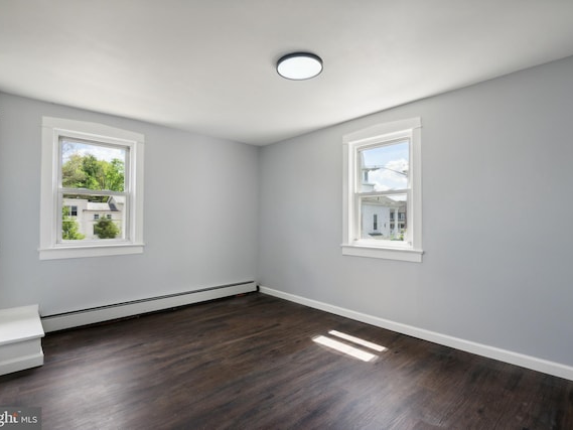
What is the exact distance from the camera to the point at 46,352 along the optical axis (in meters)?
3.00

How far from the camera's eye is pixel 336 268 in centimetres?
426

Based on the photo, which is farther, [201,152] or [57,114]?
[201,152]

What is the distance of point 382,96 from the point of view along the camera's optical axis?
3274mm

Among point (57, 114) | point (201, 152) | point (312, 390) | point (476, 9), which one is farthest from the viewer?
point (201, 152)

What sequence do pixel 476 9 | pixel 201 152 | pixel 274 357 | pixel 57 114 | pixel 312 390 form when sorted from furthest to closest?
pixel 201 152, pixel 57 114, pixel 274 357, pixel 312 390, pixel 476 9

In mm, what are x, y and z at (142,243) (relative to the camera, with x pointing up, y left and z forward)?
(-392, 1995, 4254)

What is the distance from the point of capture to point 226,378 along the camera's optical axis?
8.31 ft

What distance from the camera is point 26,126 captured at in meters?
3.44

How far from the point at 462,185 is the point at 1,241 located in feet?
16.0

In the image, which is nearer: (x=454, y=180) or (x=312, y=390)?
(x=312, y=390)

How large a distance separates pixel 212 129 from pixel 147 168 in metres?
1.10

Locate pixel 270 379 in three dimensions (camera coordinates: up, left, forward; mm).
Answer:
(-1365, 130, 2516)

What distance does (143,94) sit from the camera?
332cm

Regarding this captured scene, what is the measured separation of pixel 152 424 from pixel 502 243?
3197mm

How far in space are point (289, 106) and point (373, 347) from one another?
2.86 meters

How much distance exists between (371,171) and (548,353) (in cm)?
257

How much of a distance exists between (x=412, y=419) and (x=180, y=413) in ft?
5.15

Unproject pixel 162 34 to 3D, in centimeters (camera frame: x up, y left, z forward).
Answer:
(133, 91, 226)

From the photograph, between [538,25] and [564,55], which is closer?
[538,25]

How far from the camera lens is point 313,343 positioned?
127 inches

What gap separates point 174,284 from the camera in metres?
4.57

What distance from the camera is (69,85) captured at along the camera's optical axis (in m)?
3.11
